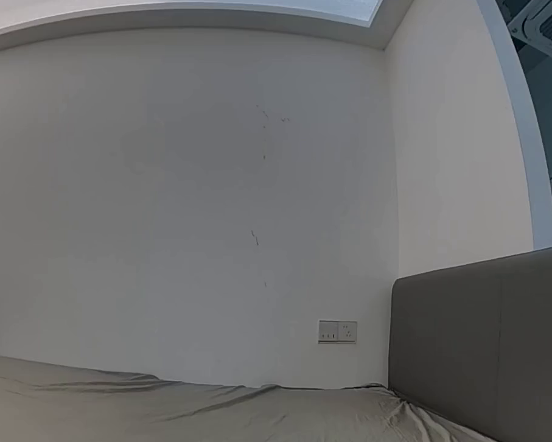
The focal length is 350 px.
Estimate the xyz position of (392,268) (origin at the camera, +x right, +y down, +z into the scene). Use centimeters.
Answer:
(55.6, 21.4, 157.1)

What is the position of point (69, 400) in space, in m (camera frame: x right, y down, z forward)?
(-0.667, 0.549, 0.866)

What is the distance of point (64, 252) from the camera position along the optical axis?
1.42 m

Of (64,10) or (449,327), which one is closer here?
(449,327)

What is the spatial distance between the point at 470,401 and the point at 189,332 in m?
1.12

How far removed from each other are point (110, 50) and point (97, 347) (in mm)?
1612

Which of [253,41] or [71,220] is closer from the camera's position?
[71,220]

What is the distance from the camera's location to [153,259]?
4.784ft

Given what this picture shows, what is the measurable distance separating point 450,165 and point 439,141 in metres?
0.14

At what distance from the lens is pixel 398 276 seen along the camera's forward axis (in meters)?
1.56

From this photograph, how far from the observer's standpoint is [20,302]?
133.2 cm

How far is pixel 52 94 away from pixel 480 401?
2348 millimetres

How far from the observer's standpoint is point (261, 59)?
5.849 ft

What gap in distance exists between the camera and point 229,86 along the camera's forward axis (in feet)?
5.63

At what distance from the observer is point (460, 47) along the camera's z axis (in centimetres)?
113.7

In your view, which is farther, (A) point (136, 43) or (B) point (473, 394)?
(A) point (136, 43)

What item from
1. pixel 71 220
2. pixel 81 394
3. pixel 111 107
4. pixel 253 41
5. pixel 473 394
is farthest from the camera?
pixel 253 41

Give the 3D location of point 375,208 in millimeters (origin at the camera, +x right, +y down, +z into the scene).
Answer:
(482, -69, 1637)

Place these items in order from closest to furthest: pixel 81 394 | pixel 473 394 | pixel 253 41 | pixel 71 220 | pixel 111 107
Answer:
1. pixel 473 394
2. pixel 81 394
3. pixel 71 220
4. pixel 111 107
5. pixel 253 41

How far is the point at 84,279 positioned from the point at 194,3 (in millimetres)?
1552

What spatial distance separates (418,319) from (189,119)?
1375 millimetres

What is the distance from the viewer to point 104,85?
1.65 m

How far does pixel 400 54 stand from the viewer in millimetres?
1691
